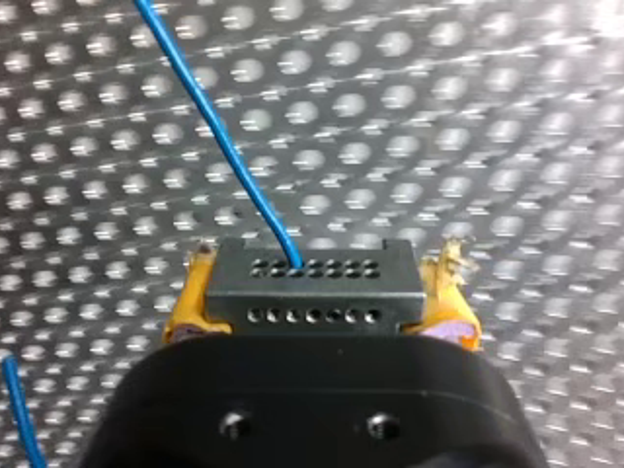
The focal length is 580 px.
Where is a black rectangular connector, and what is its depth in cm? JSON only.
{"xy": [355, 293], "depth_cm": 11.3}
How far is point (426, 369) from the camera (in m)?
0.080
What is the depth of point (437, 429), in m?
0.071
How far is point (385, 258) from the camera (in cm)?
12.2
